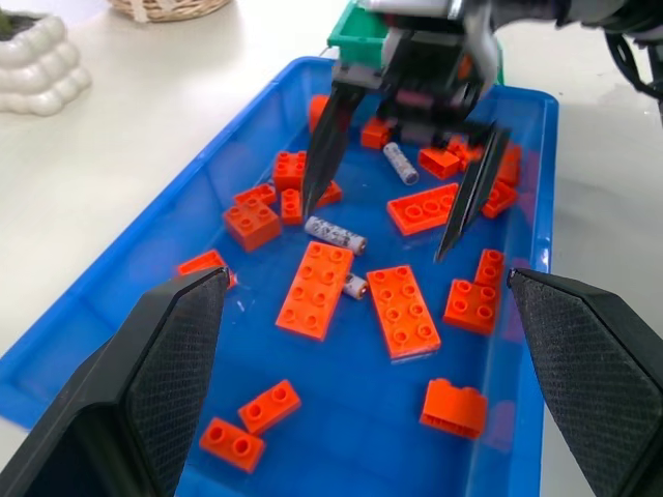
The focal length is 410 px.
What's the distance from my viewpoint to the small silver-grey cylindrical battery @ (334, 234)? A rough figure will do.
Answer: 11 inches
From where this photo was taken, how far away is the spot at pixel (483, 198)? A rough figure will do.
Answer: 8 inches
Along the viewing direction, how far away is the spot at pixel (200, 372)? A rough figure will do.
Answer: 3 inches
Quick one: the spot at pixel (365, 154) or the spot at pixel (468, 64), which is farther out from the camera?
Answer: the spot at pixel (365, 154)
Along the viewing direction, how far away is the spot at pixel (54, 333)? A rough figure will do.
Answer: 8 inches
Say how far the small silver-grey cylindrical battery @ (334, 234) is from the spot at pixel (54, 333). A rough figure will do.
Answer: 7 inches
